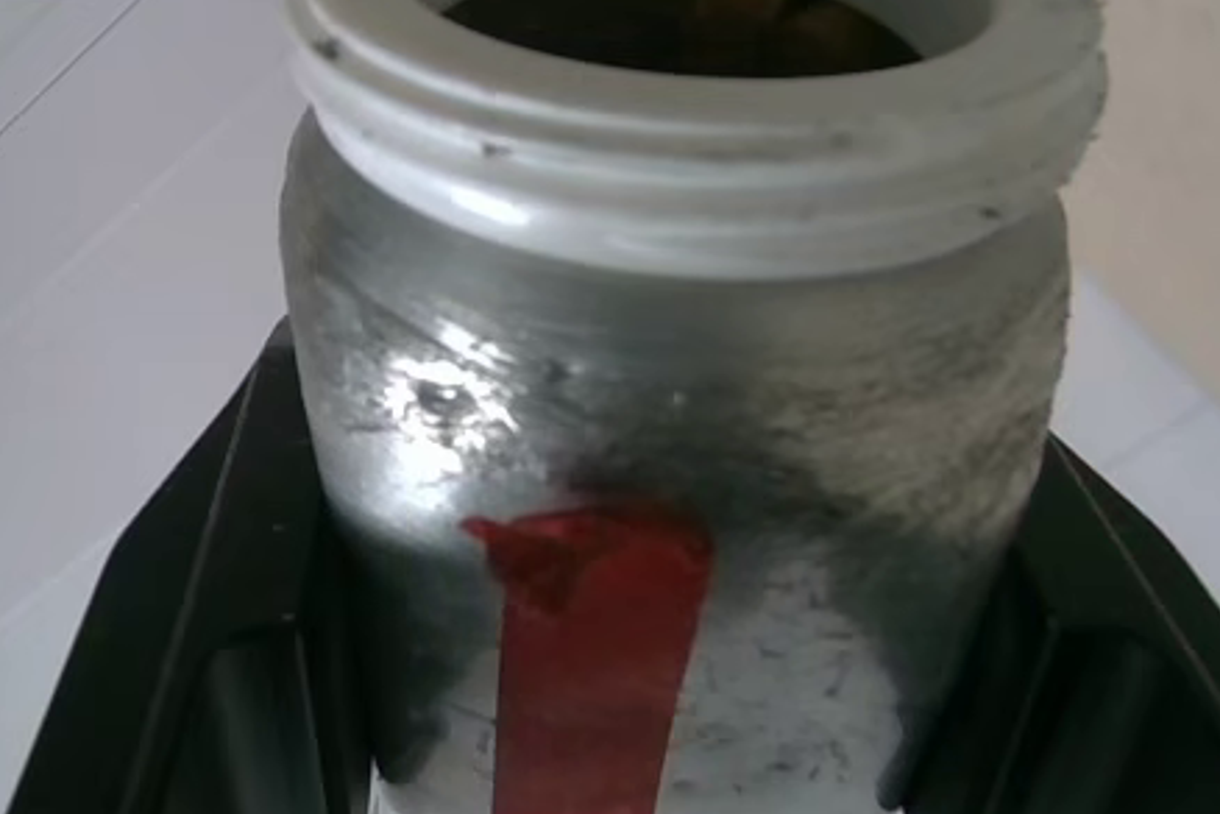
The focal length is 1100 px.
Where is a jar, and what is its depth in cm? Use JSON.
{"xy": [683, 338], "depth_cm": 5.2}
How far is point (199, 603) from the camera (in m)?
0.06
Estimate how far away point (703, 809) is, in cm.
6.6
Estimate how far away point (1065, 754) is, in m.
0.06
